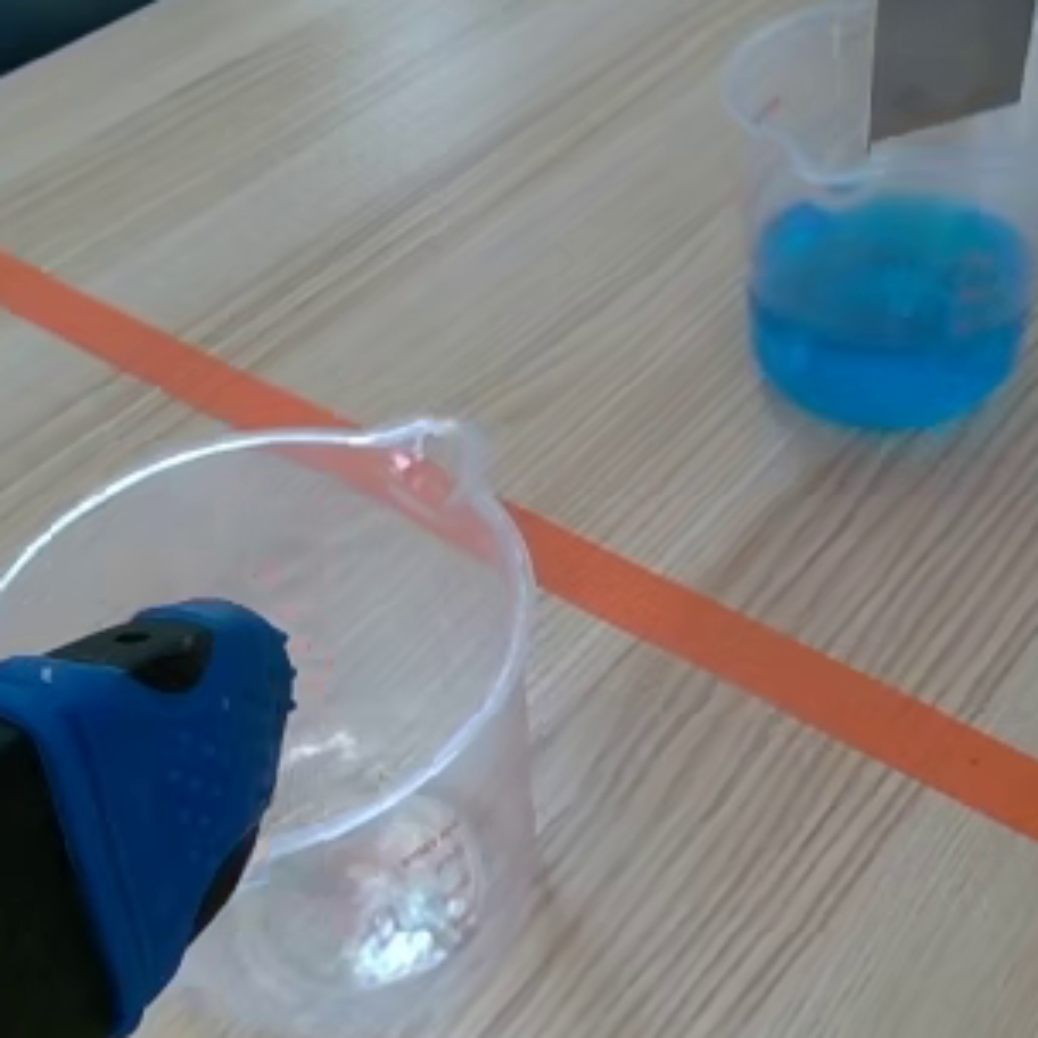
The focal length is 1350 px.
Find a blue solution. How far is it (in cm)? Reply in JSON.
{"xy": [892, 302], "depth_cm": 33.7}
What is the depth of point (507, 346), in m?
0.406
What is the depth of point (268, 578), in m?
0.254
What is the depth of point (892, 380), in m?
0.353
